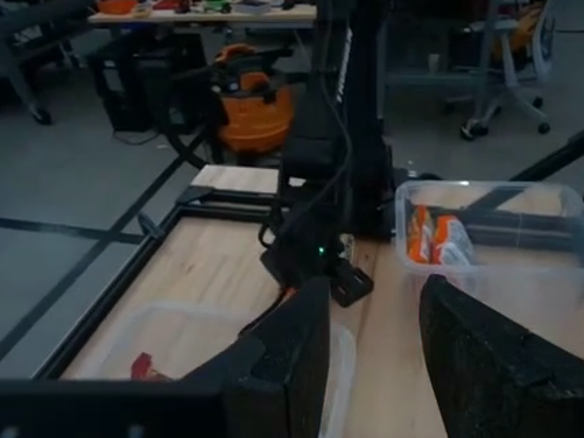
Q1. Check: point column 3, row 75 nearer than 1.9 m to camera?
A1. No

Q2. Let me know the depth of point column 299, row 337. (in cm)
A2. 7.2

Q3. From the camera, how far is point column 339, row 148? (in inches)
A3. 19.6

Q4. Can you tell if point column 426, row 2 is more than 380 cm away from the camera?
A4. No

